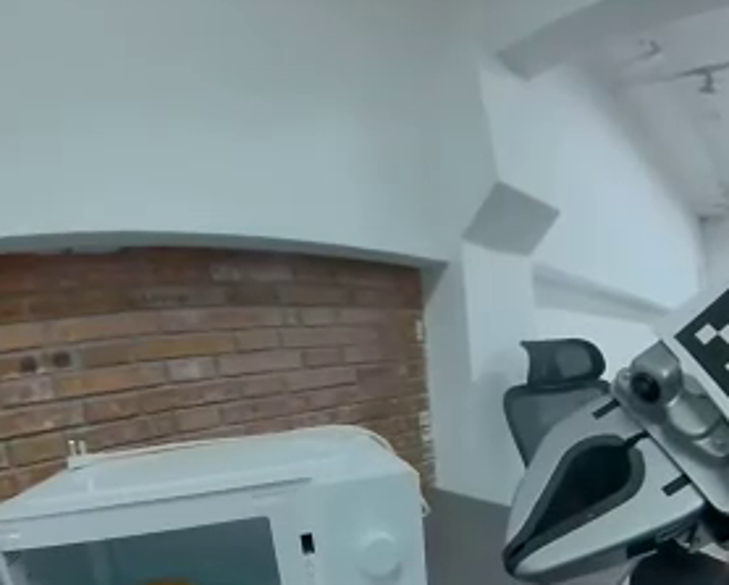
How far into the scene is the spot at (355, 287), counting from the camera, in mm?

1241 millimetres

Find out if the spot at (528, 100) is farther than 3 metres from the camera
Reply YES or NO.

NO

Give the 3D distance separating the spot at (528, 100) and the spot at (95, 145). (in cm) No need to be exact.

133 centimetres

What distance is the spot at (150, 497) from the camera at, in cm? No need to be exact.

31 centimetres

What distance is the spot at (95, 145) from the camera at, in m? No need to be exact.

0.77 metres

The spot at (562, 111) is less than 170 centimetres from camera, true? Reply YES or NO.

NO

